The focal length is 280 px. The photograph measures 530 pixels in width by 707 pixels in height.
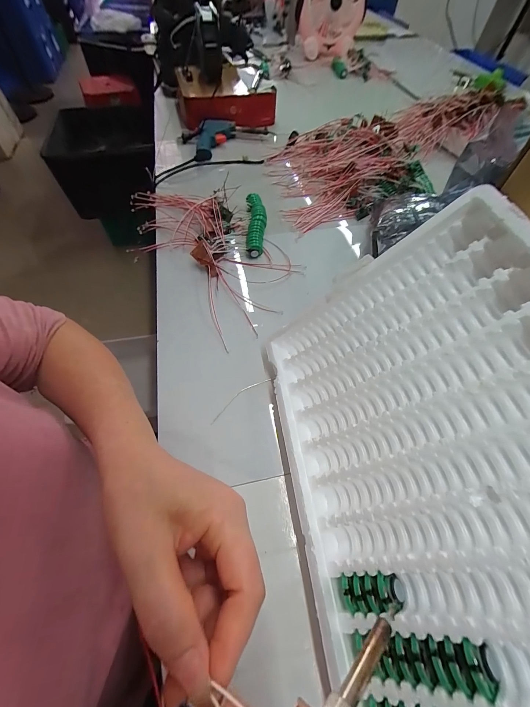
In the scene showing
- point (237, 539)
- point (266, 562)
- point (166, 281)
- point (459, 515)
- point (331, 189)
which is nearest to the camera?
point (237, 539)

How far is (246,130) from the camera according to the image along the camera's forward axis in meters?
0.69

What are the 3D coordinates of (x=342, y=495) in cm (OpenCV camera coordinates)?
(7.3, 13.3, 26.0)

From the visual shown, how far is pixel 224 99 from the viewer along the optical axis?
2.228 feet

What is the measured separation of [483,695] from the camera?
15.6 centimetres

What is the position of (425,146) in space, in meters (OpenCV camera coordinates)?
(0.363, -0.470, 0.631)

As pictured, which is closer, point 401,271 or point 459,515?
point 459,515

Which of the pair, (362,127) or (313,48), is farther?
(313,48)

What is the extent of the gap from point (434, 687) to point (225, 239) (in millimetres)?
527

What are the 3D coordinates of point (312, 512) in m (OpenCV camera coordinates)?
(0.043, 0.142, 0.249)

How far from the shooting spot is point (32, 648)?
154 millimetres

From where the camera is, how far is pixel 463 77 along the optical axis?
84.0 centimetres

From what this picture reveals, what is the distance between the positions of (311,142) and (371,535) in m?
0.74

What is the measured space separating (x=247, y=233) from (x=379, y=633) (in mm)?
491

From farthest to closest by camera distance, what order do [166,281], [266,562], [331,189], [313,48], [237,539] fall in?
1. [313,48]
2. [331,189]
3. [166,281]
4. [266,562]
5. [237,539]

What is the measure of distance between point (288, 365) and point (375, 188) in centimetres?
43.7

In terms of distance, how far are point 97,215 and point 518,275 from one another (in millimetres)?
1731

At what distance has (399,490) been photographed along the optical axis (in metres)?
0.23

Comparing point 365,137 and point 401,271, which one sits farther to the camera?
point 365,137

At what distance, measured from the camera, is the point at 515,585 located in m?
0.17

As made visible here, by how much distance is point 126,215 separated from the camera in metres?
1.36

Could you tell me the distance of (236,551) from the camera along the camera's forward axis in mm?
139

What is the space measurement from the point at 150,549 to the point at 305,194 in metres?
0.62
